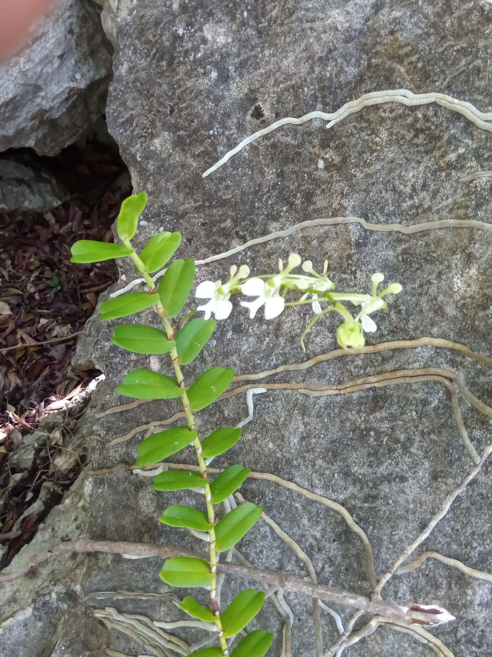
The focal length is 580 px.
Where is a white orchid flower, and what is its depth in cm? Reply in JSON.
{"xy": [370, 302], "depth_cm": 23.3}
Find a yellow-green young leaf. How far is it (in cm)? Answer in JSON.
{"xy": [149, 386], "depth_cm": 30.7}
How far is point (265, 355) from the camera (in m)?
0.41
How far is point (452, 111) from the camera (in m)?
0.37
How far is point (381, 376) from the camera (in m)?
0.37
